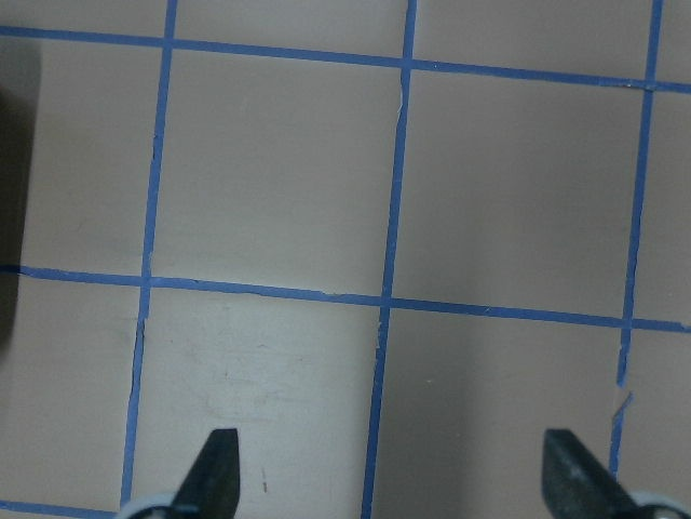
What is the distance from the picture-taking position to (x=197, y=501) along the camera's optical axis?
111mm

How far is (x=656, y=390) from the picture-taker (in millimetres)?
497

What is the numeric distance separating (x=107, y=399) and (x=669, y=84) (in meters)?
0.64

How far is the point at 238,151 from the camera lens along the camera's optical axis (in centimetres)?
49.9

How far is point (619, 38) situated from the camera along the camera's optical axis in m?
0.50

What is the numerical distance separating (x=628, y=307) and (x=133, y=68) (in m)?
0.55

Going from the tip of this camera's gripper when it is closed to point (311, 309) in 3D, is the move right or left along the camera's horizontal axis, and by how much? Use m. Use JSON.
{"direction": "left", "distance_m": 0.049}

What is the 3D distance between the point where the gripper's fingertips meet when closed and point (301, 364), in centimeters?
34.5

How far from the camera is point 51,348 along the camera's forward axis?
498 mm

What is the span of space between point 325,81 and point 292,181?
105mm

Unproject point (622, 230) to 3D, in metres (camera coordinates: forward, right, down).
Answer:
(0.498, 0.273, -0.031)

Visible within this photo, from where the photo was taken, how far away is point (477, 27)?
1.636 ft

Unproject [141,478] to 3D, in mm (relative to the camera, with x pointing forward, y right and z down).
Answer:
(497, -205, 215)

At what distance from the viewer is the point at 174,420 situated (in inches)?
19.56

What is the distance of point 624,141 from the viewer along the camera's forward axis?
0.50 metres

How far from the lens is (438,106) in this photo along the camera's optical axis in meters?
0.50

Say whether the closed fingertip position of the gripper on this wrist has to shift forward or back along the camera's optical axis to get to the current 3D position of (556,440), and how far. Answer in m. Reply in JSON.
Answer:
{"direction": "back", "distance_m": 0.024}

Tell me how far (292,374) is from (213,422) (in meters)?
0.09

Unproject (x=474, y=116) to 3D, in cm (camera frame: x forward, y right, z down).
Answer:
(49.8, 12.6, -14.5)

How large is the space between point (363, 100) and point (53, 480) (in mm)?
489

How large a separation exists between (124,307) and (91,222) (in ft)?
0.30

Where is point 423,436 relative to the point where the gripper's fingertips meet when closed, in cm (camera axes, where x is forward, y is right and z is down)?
(33.6, 6.2, 11.5)
